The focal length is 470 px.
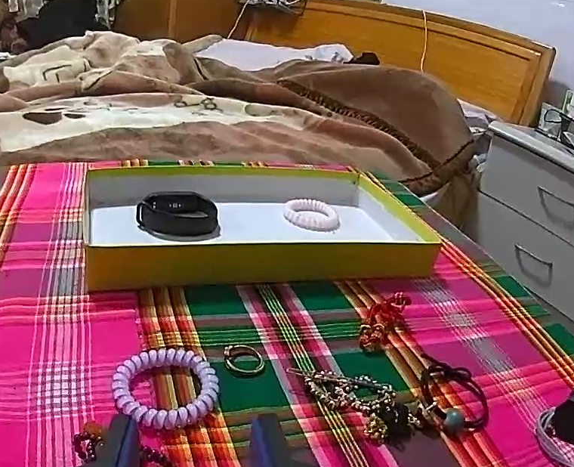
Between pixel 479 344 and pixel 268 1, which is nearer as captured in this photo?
pixel 479 344

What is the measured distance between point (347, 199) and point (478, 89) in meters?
1.11

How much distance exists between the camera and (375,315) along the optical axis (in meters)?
0.32

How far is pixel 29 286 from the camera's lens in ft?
0.90

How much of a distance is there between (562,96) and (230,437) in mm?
1459

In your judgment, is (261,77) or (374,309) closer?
(374,309)

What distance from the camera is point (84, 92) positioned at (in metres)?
1.08

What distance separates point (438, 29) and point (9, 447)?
1.67 m

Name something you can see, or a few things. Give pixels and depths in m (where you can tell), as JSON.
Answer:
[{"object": "brown blanket", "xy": [53, 112]}, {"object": "gold ring", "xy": [245, 360]}, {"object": "red knot", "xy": [381, 317], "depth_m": 0.312}, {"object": "yellow-green box", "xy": [257, 267], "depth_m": 0.320}, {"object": "teal bead", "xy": [456, 419], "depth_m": 0.228}, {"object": "pink coil tie", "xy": [313, 217]}]

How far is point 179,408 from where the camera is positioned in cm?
20.1

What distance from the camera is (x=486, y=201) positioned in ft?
3.38

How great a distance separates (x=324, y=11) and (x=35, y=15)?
62.16 inches

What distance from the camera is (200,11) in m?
2.02

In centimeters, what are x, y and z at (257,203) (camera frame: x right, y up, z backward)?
(-2.8, 2.9, -45.1)

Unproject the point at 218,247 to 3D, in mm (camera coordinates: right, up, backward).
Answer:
(-45, -9, -302)

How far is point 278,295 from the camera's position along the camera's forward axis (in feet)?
1.05

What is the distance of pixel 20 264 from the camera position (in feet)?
0.96

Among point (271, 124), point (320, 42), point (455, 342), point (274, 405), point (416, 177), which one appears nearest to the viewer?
point (274, 405)
